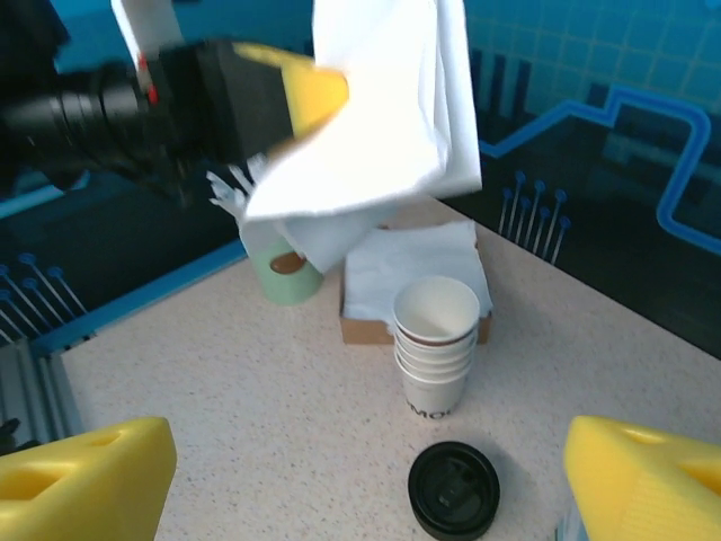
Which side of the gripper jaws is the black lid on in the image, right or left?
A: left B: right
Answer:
B
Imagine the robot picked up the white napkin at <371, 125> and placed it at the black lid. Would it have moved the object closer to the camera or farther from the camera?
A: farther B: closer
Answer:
A
